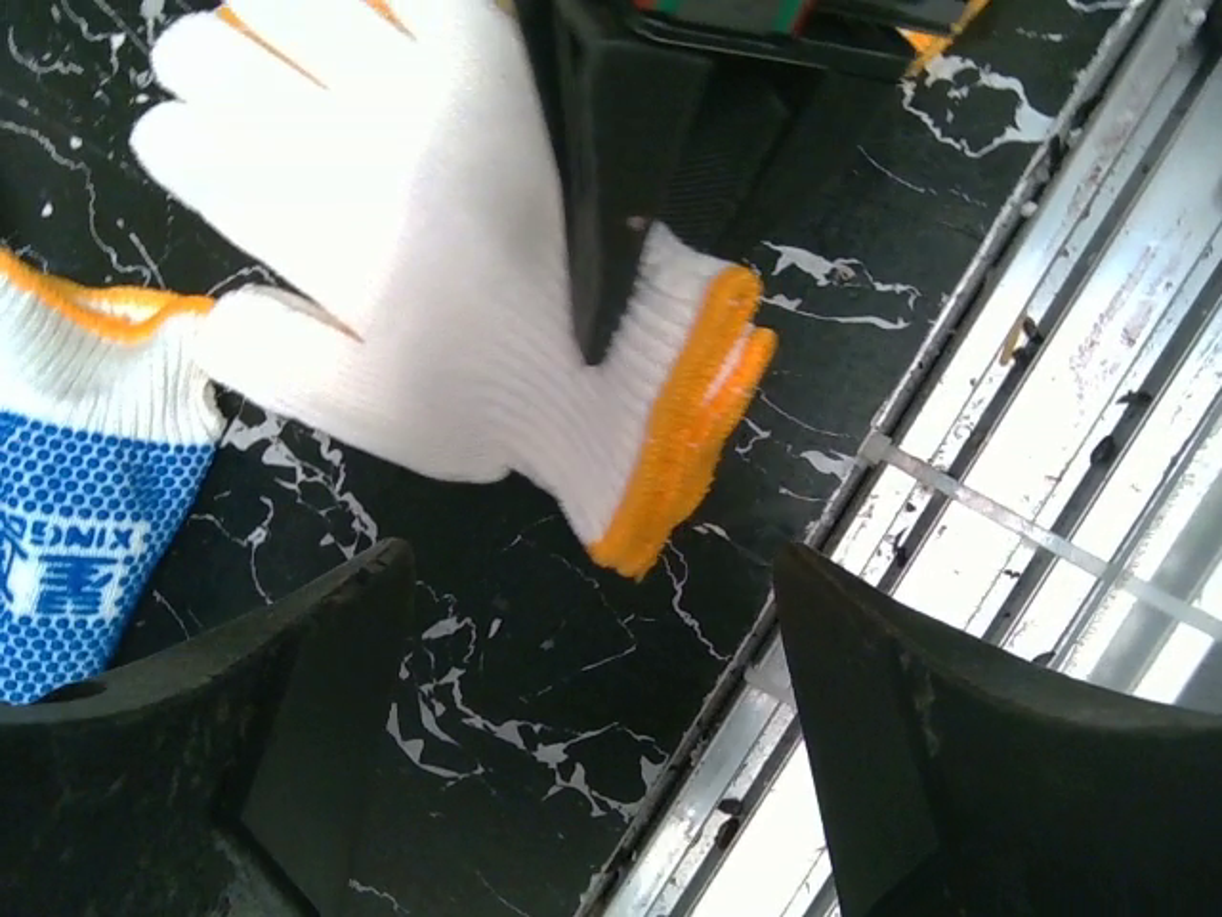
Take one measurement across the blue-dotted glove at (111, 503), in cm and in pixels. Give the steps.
True size: about 11.6 cm
Opposite edges: (111, 289), (111, 652)
Apparent size = 652 - 289 = 363 px
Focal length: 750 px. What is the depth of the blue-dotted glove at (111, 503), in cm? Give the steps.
Depth = focal length * true size / apparent size = 750 * 11.6 / 363 = 24.0 cm
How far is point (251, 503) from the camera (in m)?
0.25
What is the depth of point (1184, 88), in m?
0.19
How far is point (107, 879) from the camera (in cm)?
6.3
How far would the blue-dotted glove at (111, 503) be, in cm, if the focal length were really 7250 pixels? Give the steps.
Depth = focal length * true size / apparent size = 7250 * 11.6 / 363 = 231.7 cm
